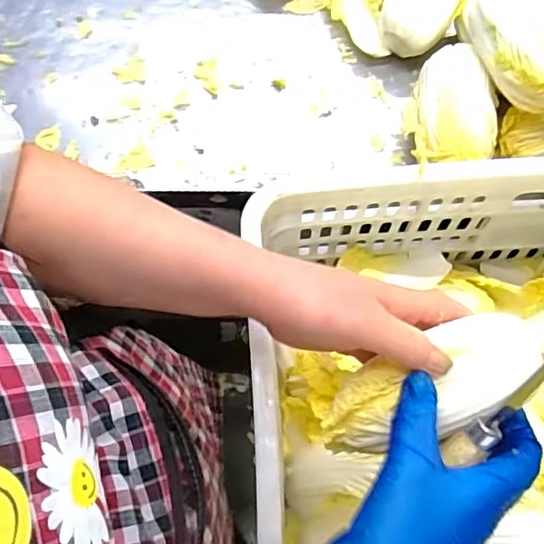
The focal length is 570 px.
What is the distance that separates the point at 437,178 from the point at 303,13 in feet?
0.960

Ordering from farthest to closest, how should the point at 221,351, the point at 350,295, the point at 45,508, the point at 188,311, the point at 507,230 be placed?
the point at 221,351 > the point at 507,230 > the point at 188,311 > the point at 350,295 > the point at 45,508

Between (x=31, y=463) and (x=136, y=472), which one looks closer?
(x=31, y=463)

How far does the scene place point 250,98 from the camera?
62.6 cm

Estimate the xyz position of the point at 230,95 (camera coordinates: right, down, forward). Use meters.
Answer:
(-0.044, -0.189, 0.623)

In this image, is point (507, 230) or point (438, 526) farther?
point (507, 230)

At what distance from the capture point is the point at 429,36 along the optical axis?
59.5 cm

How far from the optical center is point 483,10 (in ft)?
1.757

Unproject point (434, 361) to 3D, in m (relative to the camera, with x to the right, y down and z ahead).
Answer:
(0.093, 0.051, 0.324)

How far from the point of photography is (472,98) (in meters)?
0.538

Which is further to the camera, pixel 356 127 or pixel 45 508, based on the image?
pixel 356 127

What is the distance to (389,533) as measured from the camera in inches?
10.79

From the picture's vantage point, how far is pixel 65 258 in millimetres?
349

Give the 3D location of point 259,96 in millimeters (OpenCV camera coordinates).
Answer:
(-13, -189, 627)

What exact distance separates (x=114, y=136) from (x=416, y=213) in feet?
1.043

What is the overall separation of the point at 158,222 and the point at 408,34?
393 mm

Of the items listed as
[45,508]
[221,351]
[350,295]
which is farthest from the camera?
[221,351]

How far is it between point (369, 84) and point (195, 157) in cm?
20.5

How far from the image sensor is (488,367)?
32.7cm

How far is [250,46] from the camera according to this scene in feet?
2.095

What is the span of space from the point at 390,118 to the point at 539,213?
182 millimetres

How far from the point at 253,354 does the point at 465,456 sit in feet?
0.554

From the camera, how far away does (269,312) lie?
337mm
